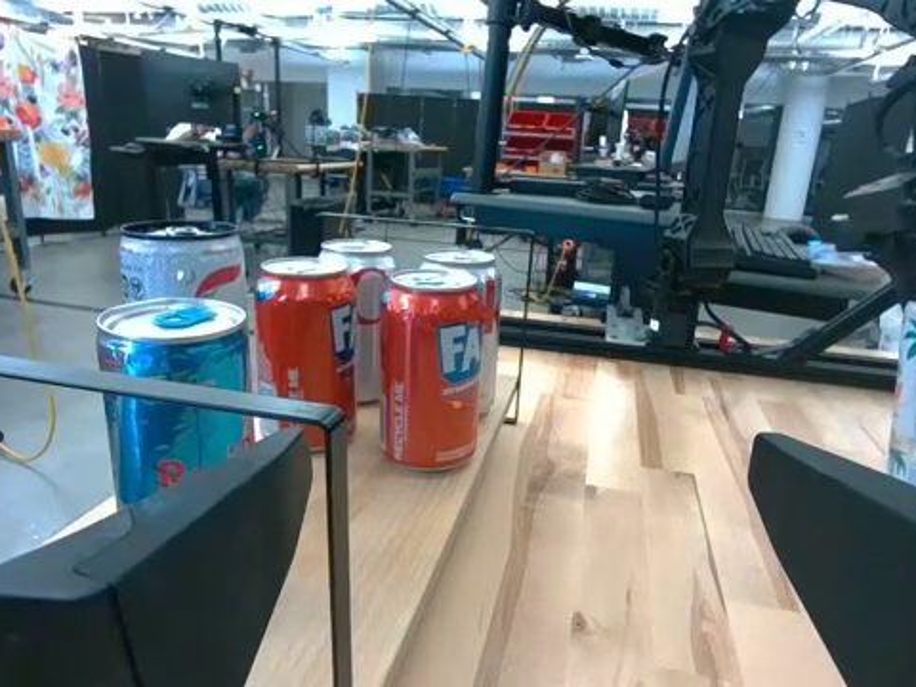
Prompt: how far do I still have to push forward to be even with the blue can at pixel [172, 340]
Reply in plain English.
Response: Projected onto the approach axis, the distance from the fingertips to the blue can at pixel [172, 340] comes to 0.109 m.

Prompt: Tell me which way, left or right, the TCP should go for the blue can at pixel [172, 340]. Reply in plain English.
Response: Relative to the gripper, the blue can at pixel [172, 340] is on the left.

